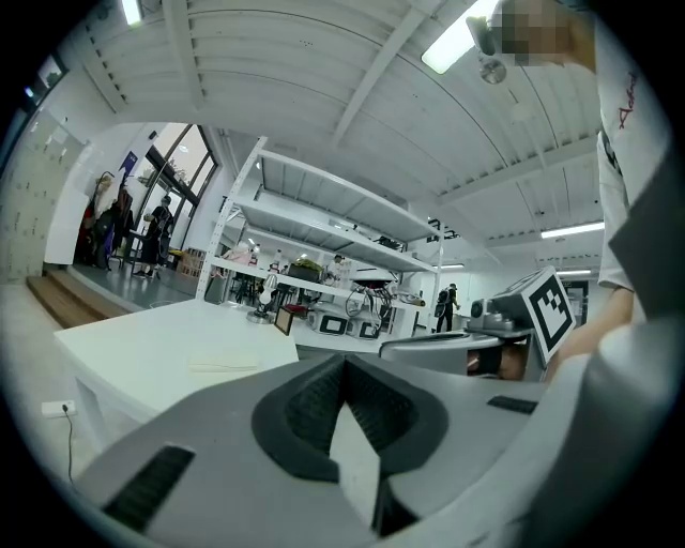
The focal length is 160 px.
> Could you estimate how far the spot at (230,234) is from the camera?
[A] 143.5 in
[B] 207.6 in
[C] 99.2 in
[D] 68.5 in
B
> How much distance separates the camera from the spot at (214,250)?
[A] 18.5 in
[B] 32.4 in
B
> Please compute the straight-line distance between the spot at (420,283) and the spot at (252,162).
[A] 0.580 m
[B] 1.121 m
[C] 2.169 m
C
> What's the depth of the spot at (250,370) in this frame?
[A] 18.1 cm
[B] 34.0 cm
B
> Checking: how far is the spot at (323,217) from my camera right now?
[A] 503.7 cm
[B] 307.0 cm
A
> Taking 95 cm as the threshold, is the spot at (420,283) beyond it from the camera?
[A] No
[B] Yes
B
